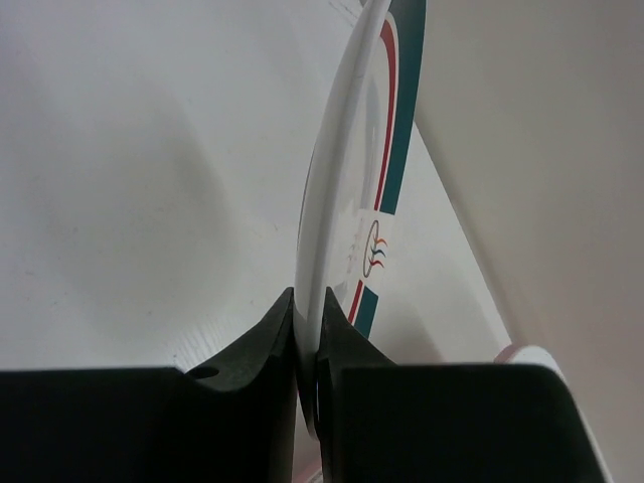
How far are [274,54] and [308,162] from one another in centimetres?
13.1

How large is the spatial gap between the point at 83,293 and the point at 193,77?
0.749 ft

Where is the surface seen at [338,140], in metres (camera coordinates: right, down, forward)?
(0.004, -0.027, 0.103)

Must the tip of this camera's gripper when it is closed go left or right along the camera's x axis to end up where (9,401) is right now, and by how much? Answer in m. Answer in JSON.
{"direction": "left", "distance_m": 0.021}

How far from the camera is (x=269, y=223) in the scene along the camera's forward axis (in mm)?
411

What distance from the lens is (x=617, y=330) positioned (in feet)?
1.58

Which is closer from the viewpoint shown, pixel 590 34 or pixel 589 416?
pixel 590 34

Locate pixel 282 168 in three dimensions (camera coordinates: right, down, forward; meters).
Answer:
(-0.045, -0.082, 0.431)

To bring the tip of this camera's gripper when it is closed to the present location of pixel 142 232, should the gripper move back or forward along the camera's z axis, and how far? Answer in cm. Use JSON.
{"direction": "forward", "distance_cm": 19.4}

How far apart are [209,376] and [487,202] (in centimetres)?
53.5

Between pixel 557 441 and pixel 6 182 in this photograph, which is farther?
pixel 6 182

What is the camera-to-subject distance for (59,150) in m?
0.32

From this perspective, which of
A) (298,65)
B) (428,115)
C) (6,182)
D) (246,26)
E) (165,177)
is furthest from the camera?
(428,115)

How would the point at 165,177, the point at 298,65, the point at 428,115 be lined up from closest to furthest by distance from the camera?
the point at 165,177 → the point at 298,65 → the point at 428,115

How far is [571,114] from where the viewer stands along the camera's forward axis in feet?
1.38

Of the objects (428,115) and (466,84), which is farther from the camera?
(428,115)

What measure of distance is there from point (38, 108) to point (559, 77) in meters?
0.49

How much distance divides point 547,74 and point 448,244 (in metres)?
0.23

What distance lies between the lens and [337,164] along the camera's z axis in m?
0.10

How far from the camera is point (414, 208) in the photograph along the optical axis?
0.53 m

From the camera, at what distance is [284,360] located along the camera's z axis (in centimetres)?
8.1

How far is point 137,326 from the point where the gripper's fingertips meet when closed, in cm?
24.0

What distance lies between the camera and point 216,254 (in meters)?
0.38

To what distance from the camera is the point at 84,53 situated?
0.34 meters

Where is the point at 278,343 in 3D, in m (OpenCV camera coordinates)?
(-0.011, 0.023, 0.092)

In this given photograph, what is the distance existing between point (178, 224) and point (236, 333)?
0.11 m

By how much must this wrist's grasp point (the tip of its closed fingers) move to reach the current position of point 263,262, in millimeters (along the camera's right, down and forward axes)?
(-56, -1, 251)
